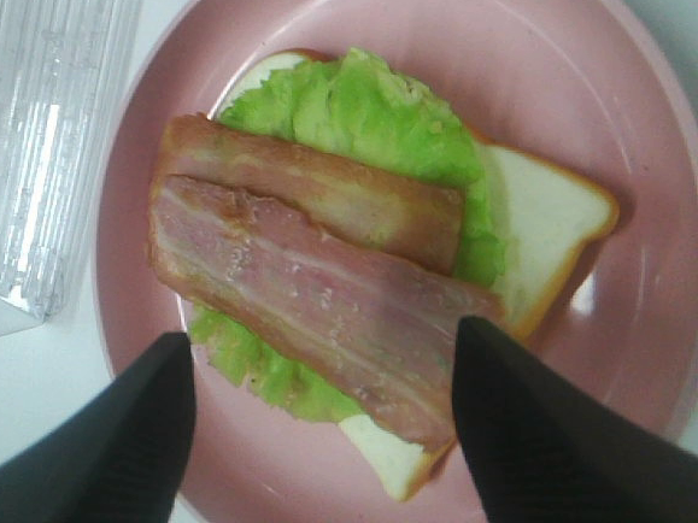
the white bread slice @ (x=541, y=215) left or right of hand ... right
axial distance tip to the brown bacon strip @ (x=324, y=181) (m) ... 0.080
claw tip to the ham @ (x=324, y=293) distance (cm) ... 6.2
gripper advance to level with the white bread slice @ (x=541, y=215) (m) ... 0.051
